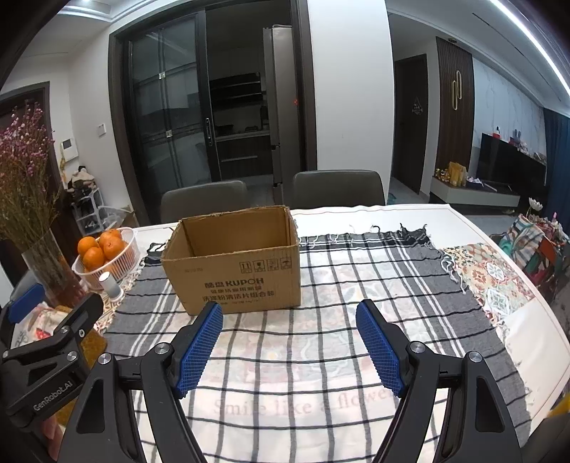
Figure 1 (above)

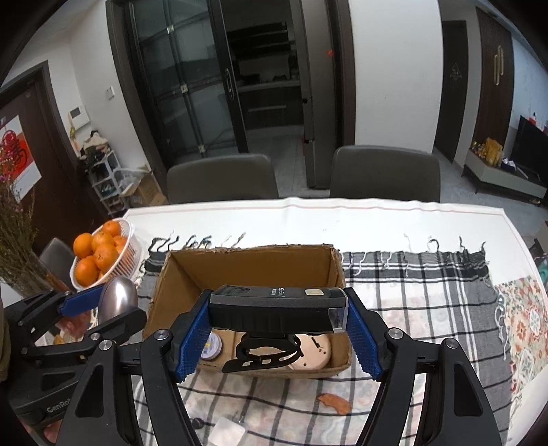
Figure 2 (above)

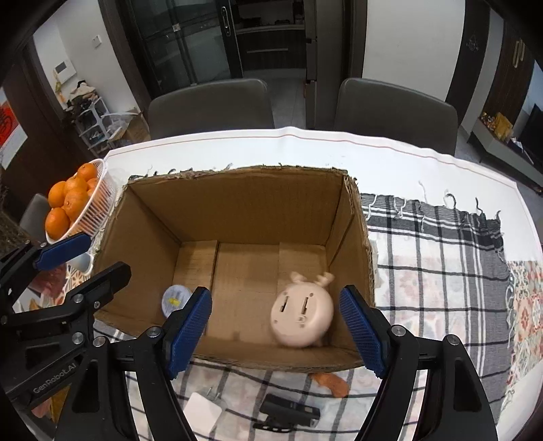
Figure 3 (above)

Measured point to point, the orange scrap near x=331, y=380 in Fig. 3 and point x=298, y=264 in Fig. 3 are 16 centimeters apart.
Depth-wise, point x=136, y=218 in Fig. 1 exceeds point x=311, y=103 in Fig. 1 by 37 centimeters.
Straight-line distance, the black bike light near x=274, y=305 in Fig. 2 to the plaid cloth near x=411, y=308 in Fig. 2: 34 centimeters.
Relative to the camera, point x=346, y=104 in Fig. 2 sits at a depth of 101 centimeters.
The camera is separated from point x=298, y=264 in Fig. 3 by 27 centimeters.
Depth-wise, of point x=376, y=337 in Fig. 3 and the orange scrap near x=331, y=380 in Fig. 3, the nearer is point x=376, y=337 in Fig. 3.
